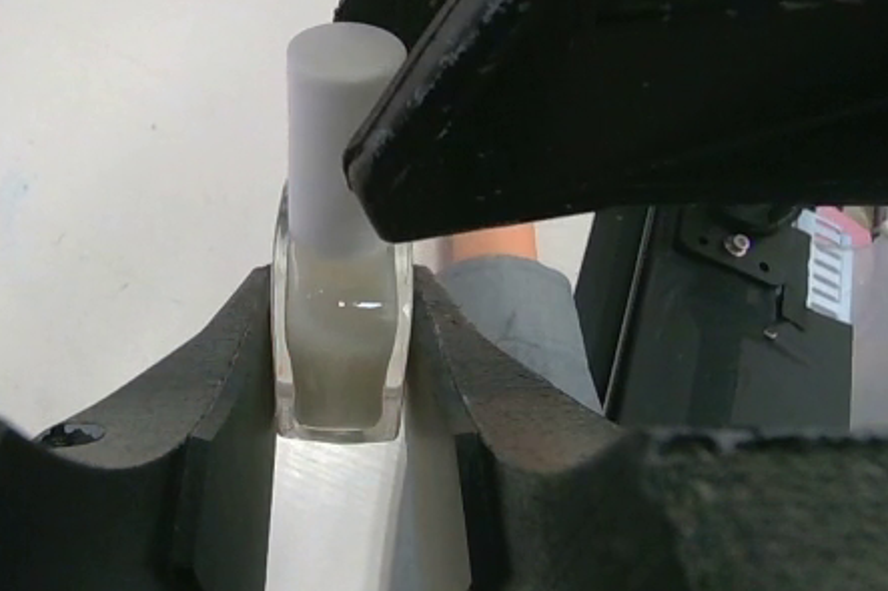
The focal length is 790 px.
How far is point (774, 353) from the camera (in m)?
0.446
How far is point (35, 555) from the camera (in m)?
0.040
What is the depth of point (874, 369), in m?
0.457
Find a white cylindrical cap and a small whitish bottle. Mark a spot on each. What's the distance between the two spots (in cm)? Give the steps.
White cylindrical cap: pixel (343, 65), depth ≈ 9.6 cm
Small whitish bottle: pixel (339, 281), depth ≈ 11.5 cm
Offset across the image ≈ 2.9 cm
Depth offset = 11.5 - 9.6 = 1.9 cm
Distance = √(offset across the image² + depth offset²) = √(2.9² + 1.9²) = 3.5 cm
